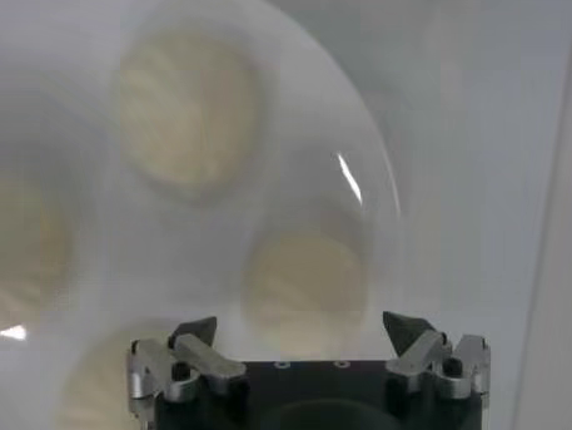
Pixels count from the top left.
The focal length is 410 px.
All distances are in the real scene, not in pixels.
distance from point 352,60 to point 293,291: 6.3 in
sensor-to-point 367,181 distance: 10.5 in
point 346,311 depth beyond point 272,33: 1.6 in
